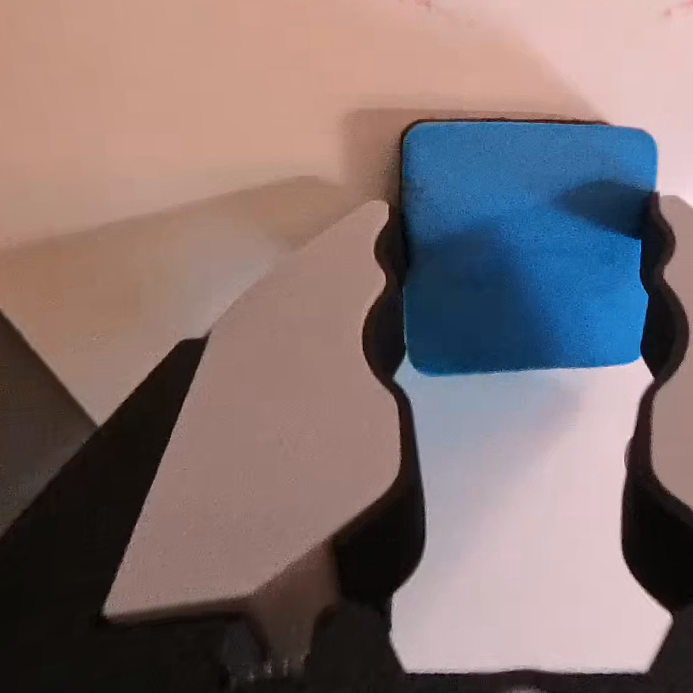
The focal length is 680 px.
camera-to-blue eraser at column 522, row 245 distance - 13 cm.
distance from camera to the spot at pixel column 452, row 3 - 13 cm.
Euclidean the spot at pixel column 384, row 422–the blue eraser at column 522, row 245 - 6 cm.
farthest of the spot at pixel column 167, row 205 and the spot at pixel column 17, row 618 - The spot at pixel column 167, row 205.
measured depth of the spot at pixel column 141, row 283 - 16 cm.
